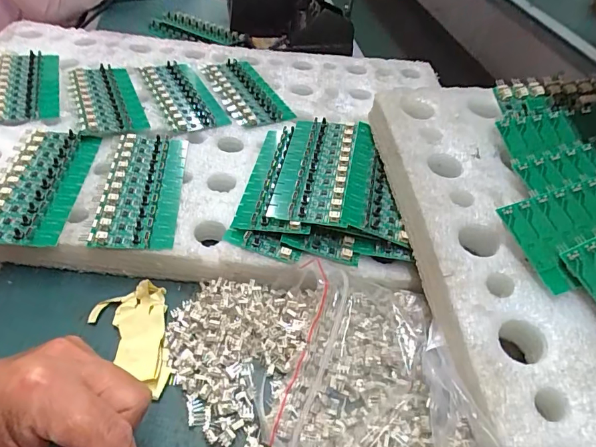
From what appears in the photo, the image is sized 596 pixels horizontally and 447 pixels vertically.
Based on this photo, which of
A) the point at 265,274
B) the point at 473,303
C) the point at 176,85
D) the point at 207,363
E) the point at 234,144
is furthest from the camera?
the point at 176,85

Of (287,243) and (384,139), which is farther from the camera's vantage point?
(384,139)

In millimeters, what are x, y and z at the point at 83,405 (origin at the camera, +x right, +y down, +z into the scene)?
(-95, 81, 187)

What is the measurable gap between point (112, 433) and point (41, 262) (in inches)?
7.69

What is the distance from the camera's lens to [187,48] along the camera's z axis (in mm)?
561

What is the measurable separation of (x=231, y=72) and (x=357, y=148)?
21.8 cm

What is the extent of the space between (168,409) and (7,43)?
49.4cm

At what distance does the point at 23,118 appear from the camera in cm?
40.7

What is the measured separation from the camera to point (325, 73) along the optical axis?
54.4cm

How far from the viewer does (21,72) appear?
464mm

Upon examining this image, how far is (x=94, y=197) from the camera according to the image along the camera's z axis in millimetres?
344

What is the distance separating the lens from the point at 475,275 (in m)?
0.279

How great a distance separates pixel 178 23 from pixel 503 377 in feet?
2.215

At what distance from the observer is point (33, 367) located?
0.188m

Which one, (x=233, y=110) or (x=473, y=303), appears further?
(x=233, y=110)

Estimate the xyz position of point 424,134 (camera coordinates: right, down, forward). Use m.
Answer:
(0.104, -0.074, 0.362)

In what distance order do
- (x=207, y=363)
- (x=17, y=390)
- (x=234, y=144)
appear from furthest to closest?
(x=234, y=144)
(x=207, y=363)
(x=17, y=390)

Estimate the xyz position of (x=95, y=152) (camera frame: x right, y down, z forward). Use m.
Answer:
(-0.188, -0.066, 0.390)

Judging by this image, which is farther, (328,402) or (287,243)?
(287,243)

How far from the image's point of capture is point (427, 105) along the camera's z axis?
15.55 inches

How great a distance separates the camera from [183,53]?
21.62 inches

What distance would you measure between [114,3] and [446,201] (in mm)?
651

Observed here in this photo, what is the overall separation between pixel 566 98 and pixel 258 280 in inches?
11.66
